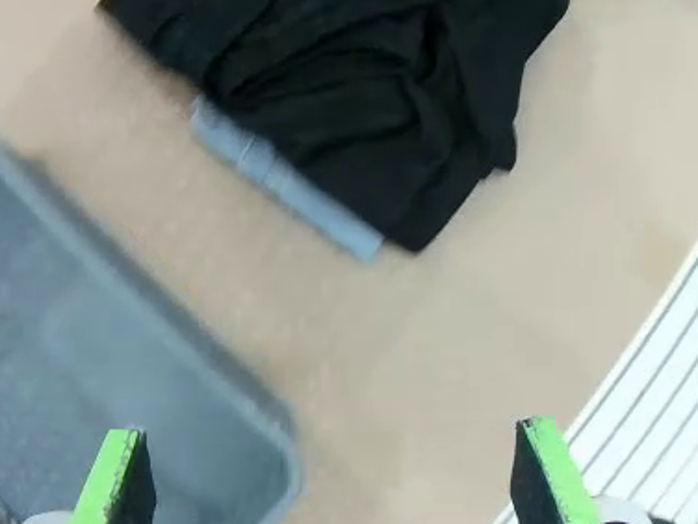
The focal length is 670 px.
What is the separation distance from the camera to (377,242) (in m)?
0.431

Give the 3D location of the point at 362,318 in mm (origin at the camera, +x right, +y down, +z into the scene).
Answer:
(9, 37, 442)

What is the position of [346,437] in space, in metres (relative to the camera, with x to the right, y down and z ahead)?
(-0.001, 0.117, 0.438)

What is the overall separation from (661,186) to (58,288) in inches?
17.11

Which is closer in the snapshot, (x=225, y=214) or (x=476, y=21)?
(x=476, y=21)

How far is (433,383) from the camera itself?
44.0 cm

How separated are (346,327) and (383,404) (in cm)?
5.7

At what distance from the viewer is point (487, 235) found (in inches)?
17.54

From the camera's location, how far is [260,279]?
44.2 centimetres

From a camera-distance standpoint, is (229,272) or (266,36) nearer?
(266,36)

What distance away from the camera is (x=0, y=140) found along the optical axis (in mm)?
444

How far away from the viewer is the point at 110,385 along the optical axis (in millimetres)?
434

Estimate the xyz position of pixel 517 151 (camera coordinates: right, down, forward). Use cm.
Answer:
(10.9, -7.0, 42.1)

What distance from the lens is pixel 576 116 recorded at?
450mm

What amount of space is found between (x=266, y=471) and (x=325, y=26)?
277 millimetres

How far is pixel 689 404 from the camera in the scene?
58.4 cm

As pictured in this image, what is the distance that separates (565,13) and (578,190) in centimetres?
12.1

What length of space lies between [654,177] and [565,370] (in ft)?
0.501

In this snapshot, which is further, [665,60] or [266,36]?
[665,60]

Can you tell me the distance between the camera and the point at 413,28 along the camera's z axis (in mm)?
369

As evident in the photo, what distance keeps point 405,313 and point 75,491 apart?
264 millimetres
